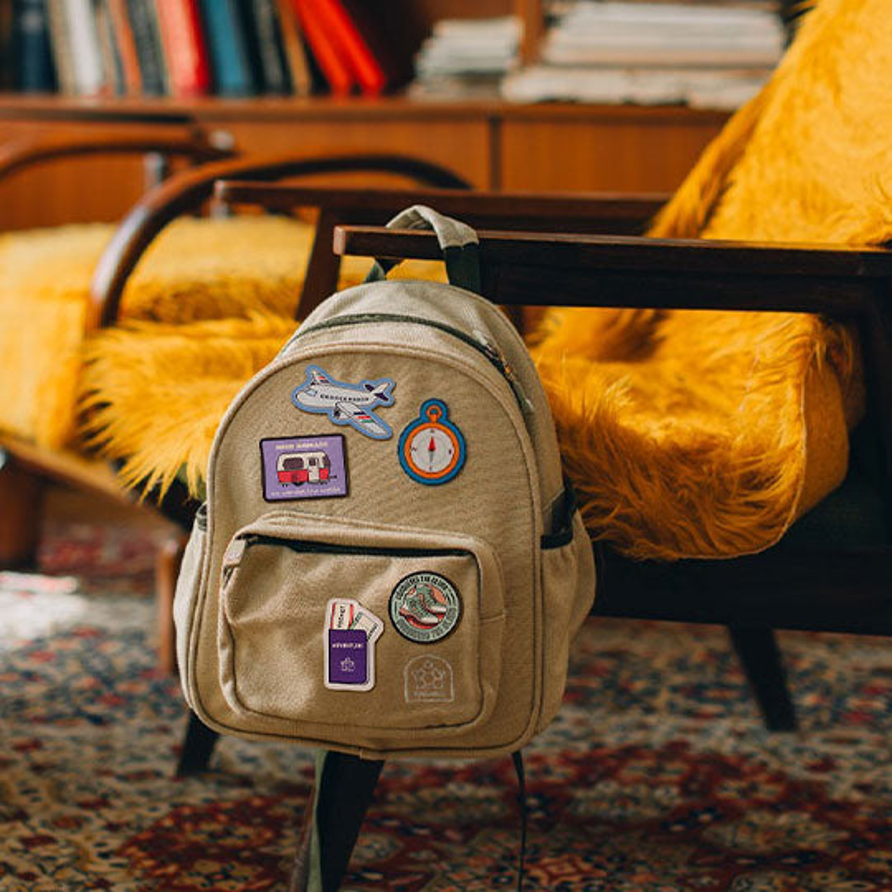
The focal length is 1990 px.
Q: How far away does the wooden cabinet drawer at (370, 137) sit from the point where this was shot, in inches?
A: 104.3 in.
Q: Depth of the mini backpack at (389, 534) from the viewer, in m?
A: 1.347 m.
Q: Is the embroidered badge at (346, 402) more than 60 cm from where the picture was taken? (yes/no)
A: Yes.
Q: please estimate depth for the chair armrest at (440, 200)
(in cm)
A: 180.9 cm.
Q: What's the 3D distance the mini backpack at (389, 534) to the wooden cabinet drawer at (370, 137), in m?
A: 1.386 m.
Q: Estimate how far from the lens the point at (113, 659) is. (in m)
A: 2.116 m.
